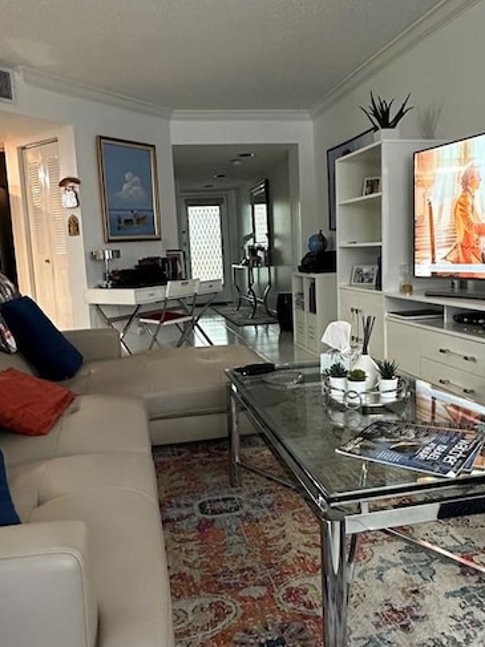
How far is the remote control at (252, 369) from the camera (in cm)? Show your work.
Edge pixels: (236, 371), (275, 365)
Real size parallel to the image plane ≈ 17.5 cm
Size in pixels = √((275 - 236)² + (371 - 365)²) = 39 px
Focal length ≈ 550 px
Distance = focal length × real size / size in pixels = 550 × 17.5 / 39 = 246.8 cm
